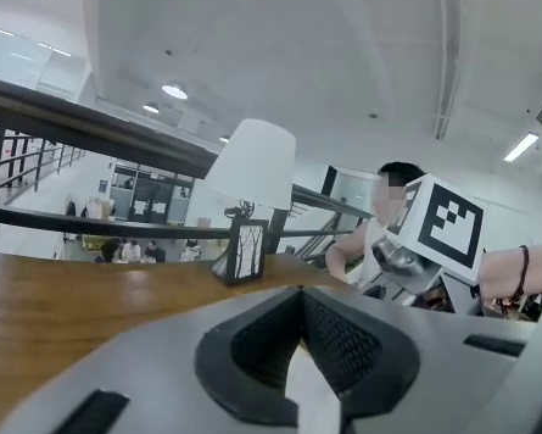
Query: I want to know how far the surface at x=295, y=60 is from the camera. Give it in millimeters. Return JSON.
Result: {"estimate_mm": 2575}
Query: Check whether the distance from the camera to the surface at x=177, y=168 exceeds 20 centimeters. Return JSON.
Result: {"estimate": true}
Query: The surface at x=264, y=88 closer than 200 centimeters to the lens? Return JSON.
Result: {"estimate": false}
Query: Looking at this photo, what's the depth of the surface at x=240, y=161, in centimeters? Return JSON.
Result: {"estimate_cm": 35.7}
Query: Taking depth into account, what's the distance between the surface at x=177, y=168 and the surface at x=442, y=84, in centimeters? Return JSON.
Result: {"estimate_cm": 352.2}
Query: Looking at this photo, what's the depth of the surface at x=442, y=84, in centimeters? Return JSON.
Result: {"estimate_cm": 160.8}
